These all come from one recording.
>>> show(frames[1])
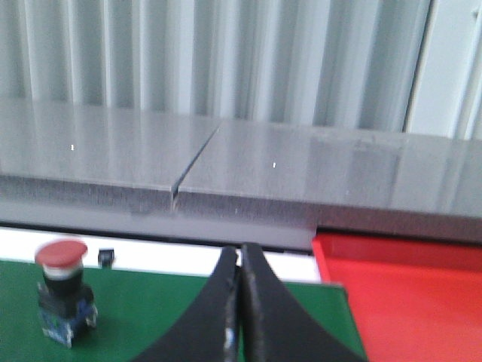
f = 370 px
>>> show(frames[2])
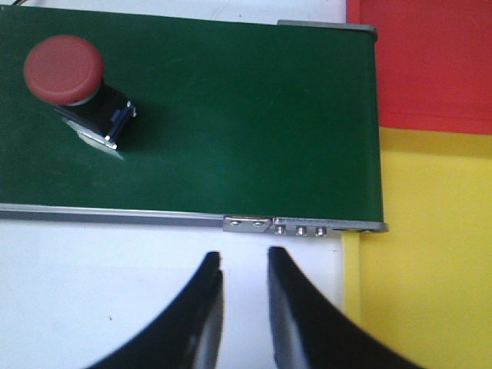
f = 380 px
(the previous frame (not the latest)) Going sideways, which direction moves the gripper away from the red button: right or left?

Right

